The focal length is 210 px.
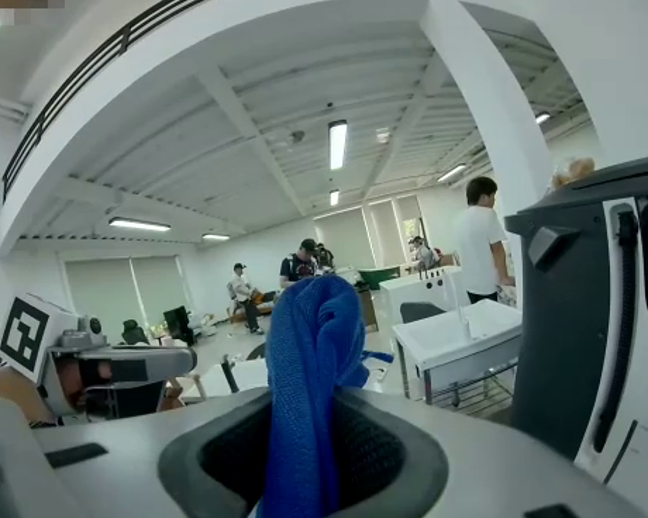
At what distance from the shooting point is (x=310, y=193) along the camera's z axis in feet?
16.241

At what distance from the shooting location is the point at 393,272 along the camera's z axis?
17.552ft

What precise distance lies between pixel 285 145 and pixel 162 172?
162.2 cm

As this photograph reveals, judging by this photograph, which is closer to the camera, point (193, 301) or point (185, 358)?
point (185, 358)

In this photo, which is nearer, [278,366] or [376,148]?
[278,366]

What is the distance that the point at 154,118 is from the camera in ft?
4.492

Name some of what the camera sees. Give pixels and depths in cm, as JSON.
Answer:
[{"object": "cloth", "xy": [303, 431], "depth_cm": 6.5}]

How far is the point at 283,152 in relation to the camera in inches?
112.41

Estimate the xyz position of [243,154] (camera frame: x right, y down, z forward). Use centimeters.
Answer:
(-102.2, -137.8, 252.3)

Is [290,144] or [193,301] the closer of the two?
[290,144]

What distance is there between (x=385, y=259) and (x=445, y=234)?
5.640ft

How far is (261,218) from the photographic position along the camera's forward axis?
4960 mm

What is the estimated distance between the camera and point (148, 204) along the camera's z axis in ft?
8.638

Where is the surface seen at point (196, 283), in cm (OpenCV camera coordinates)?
(-326.2, 58.9, 487.3)

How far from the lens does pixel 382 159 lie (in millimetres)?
3843

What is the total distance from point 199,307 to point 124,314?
6.051ft

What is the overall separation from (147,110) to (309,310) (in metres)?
2.222

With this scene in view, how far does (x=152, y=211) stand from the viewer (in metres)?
2.960
